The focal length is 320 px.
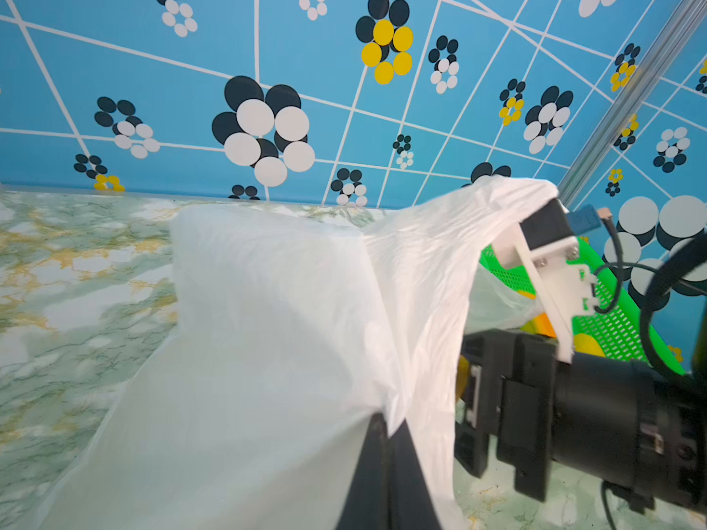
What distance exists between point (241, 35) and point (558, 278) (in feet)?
1.590

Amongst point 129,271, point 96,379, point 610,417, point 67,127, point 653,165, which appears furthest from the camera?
point 653,165

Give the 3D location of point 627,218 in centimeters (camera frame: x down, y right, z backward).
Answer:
(-9.5, 61.2, -66.0)

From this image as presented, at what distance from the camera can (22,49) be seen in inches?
16.25

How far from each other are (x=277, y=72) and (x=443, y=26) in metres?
0.268

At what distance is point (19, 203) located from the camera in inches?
18.23

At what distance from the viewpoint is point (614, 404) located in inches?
5.94

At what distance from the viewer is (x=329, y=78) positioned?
50.1cm

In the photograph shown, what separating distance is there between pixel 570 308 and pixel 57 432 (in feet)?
1.344

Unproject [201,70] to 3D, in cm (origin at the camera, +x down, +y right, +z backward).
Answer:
(-25.6, -21.0, -46.2)

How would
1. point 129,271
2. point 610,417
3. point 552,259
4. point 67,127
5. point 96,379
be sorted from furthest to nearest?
point 67,127 > point 129,271 > point 96,379 > point 552,259 > point 610,417

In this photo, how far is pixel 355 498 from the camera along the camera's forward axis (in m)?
0.067

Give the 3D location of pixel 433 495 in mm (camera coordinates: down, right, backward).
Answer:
(66, 25, -102)

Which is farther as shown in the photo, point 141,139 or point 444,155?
point 444,155

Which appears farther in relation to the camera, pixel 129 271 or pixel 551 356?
pixel 129 271

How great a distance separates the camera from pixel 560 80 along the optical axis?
1.915ft

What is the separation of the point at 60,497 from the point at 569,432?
350 mm

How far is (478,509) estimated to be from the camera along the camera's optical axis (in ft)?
1.079

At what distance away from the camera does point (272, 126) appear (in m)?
0.533

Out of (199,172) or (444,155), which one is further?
(444,155)

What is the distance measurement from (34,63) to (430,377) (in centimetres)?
58.0

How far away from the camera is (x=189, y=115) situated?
1.630 feet

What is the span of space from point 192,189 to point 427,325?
21.98 inches
